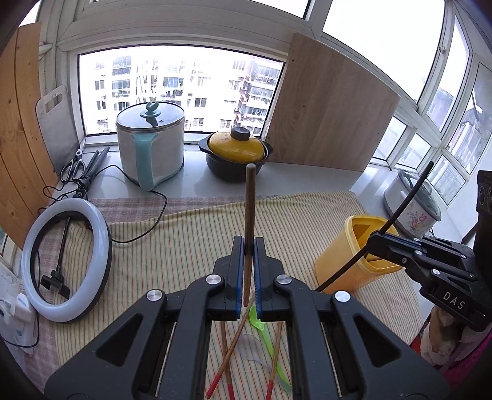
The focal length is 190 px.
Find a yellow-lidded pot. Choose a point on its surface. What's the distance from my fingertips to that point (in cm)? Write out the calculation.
Where the fingertips would meet: at (246, 244), depth ≈ 13.1 cm
Yellow-lidded pot: at (236, 153), depth ≈ 43.8 cm
Forward = object depth - fingertip depth = 43.8 - 13.1 = 30.7 cm
Right of the fingertips ≈ -2.3 cm
Down from the fingertips ≈ -13.1 cm
Straight-line distance = sqrt(forward^2 + right^2 + down^2) = sqrt(30.7^2 + (-2.3)^2 + (-13.1)^2) = 33.5 cm
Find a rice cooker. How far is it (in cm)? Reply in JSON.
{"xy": [151, 147], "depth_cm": 32.0}
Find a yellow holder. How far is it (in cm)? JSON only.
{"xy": [338, 252], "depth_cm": 28.7}
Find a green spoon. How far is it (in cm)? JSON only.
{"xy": [264, 332], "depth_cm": 24.5}
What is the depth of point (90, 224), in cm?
26.1
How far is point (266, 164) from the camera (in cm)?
59.5
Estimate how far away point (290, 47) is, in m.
0.372
